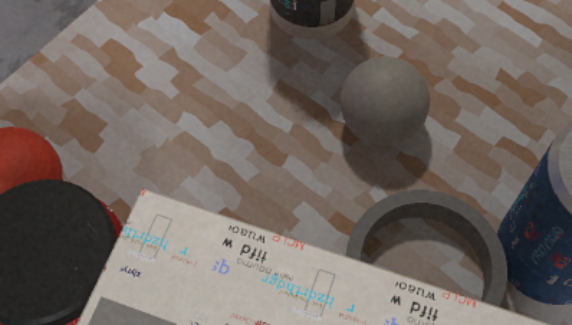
How far back from the lens is the ball @ <384, 101>? No need to be exact. Spell it out.

Forty-seven centimetres.

How far back from the lens is the jar @ <38, 263>? No need to be exact. Spell it out.

Thirty-seven centimetres.

How far back from the lens is point <200, 296>? No need to be exact. Spell it out.

Twenty-five centimetres.

How far back from the lens is point <148, 279>? No need to be exact. Spell it out.

Twenty-five centimetres.

How far back from the lens is point <125, 249>? No need to be exact. Spell it out.

Twenty-six centimetres.

